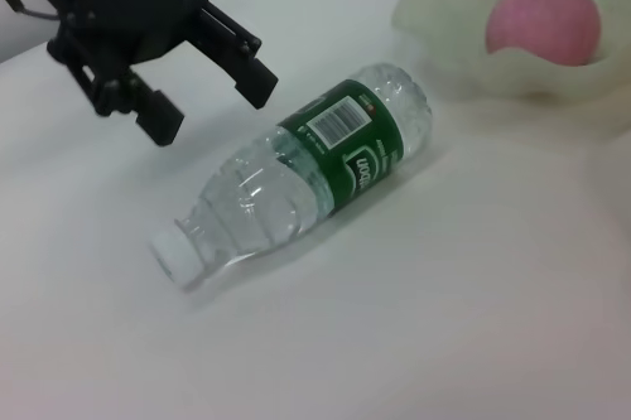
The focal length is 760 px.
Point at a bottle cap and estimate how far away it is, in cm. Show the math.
Pixel: (177, 256)
Opposite edges: (162, 232), (195, 282)
Size in pixels = √((195 − 162)² + (282 − 232)²) = 60 px
Actual size ≈ 3.3 cm
Depth = focal length × actual size / size in pixels = 760 × 3.3 / 60 = 41.8 cm
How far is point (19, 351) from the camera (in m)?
0.44
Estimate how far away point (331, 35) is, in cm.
64.0
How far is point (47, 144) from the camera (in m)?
0.64
